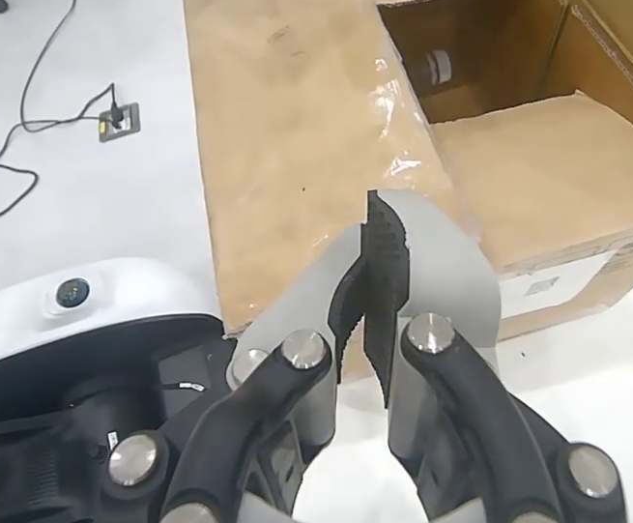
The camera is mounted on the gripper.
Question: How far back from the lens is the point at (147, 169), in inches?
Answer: 49.1 in

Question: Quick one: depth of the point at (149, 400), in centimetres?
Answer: 75.5 cm

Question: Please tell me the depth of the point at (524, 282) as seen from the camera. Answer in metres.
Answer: 0.221 m

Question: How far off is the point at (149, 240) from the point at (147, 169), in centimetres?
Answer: 21.2 cm

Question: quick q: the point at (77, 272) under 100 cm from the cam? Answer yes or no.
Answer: yes

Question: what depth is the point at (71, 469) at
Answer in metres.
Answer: 0.685 m

